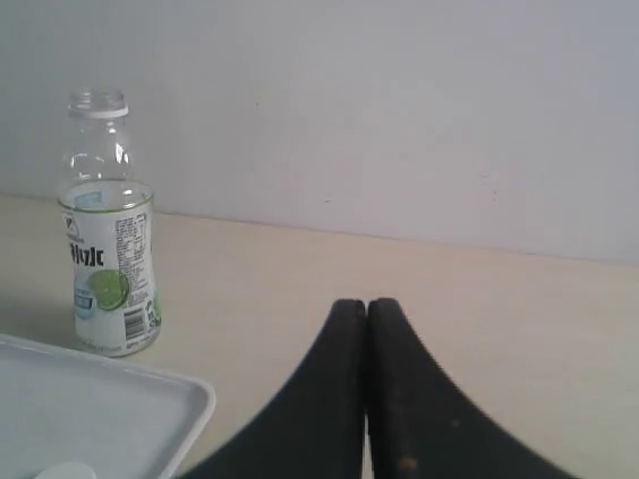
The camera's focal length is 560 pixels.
Operator: How long is the bottle at (x=108, y=230) in actual size?
A: 106.3 cm
B: 48.4 cm
C: 22.0 cm
Robot: C
Operator: In this picture, how far from the camera is the bottle at (x=108, y=230)?
A: 65.2 cm
B: 29.1 cm
C: 43.6 cm
D: 97.6 cm
Robot: C
